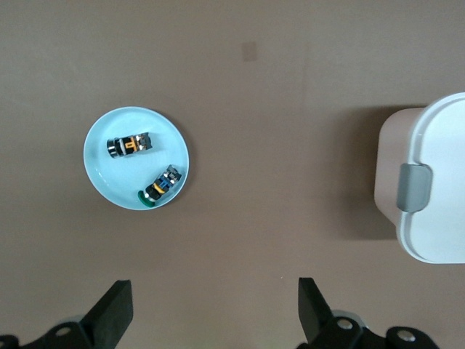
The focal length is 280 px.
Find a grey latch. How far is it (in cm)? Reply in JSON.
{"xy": [415, 178], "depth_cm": 36.2}
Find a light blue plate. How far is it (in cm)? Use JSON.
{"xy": [118, 177], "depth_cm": 51.5}
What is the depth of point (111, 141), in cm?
47.0
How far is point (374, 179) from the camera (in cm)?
52.0
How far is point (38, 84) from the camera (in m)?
0.47
